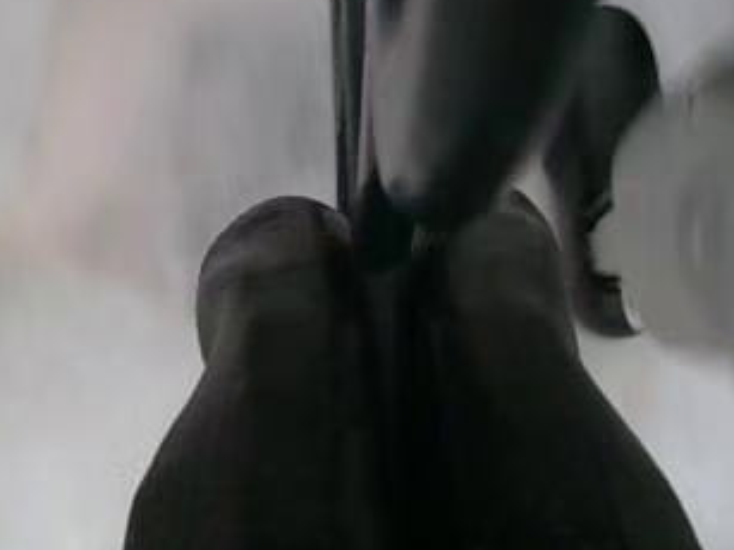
From this vantage point, how far off is the spot at pixel (579, 390), in millimetres?
Answer:
about 73 millimeters
What distance separates the spot at pixel (17, 151) from the camera, in millimetres?
Answer:
about 604 millimeters
How far away does the spot at pixel (441, 280) sit from the point where this was shot, in millimetres?
Answer:
about 82 millimeters
What's the camera depth reading for the spot at pixel (106, 264), in millimetres?
Answer:
about 616 millimeters
Distance of the spot at pixel (378, 316) relative to the spot at pixel (72, 242), in millimetres?
Answer:
about 568 millimeters
From the camera's viewpoint, is the spot at pixel (154, 137) closer in than the spot at pixel (378, 316)? Yes or no?
Answer:
no
